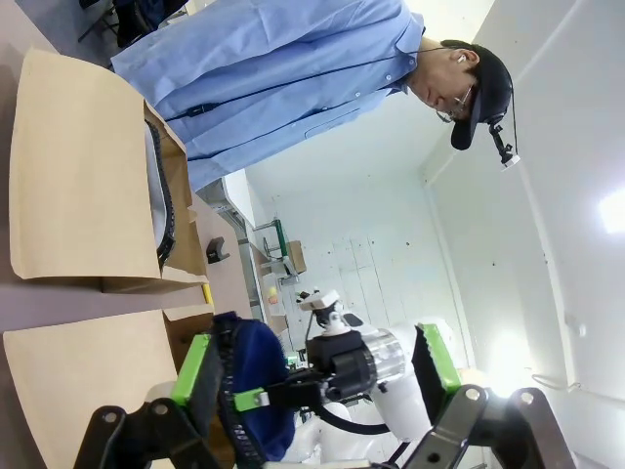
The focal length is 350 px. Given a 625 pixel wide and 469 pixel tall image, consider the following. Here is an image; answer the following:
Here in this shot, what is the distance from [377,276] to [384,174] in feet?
3.51

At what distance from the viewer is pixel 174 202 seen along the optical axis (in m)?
0.56

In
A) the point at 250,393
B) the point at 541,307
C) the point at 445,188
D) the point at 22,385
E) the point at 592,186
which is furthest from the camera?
the point at 445,188

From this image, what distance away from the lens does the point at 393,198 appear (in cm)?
364.4

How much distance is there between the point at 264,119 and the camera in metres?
0.68

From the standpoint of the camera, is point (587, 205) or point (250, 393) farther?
point (587, 205)

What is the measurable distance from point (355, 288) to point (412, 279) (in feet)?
1.91

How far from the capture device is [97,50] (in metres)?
1.57

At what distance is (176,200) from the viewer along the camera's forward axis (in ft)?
1.84

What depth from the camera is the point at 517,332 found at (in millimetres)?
2377

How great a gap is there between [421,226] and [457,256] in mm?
517

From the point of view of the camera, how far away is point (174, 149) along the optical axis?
545 millimetres

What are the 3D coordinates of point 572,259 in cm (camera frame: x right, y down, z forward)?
(151.8, 11.5, 168.0)

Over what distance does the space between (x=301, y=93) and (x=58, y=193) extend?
0.52 m

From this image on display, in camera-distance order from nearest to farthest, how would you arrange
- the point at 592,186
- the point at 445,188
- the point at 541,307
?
the point at 592,186 → the point at 541,307 → the point at 445,188

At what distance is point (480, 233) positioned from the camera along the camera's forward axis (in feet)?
8.96

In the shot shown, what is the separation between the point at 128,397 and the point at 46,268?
0.14m

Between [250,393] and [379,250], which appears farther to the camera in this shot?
[379,250]

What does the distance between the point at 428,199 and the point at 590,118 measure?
2301 millimetres

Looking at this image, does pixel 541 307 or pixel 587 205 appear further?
pixel 541 307

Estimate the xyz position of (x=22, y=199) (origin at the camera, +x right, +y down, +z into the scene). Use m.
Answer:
(-0.212, -0.029, 0.197)

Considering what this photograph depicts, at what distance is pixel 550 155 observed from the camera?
5.672ft

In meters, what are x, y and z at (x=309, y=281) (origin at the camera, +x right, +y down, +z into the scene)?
(-0.036, 0.424, 3.555)
